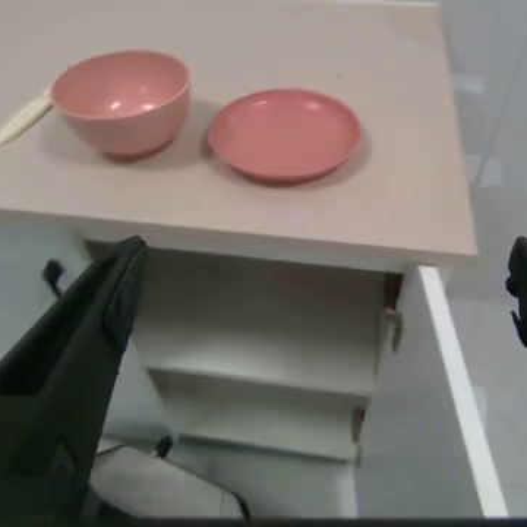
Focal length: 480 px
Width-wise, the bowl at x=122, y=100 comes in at 13.6 cm.
